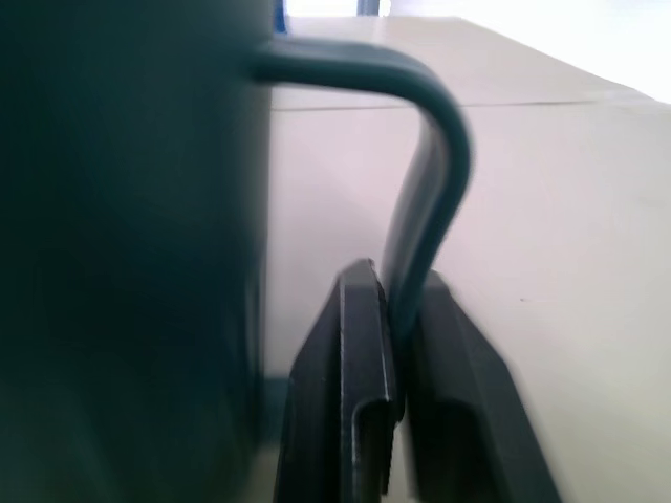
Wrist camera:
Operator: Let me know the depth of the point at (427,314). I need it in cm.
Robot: The image puts the point at (427,314) at a depth of 6.6 cm.
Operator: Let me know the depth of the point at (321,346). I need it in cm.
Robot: The image puts the point at (321,346) at a depth of 6.5 cm.
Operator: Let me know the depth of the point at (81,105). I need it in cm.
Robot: The image puts the point at (81,105) at a depth of 4.8 cm.
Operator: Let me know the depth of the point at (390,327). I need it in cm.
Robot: The image puts the point at (390,327) at a depth of 6.8 cm.
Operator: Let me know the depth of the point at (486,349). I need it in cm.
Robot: The image puts the point at (486,349) at a depth of 6.4 cm.
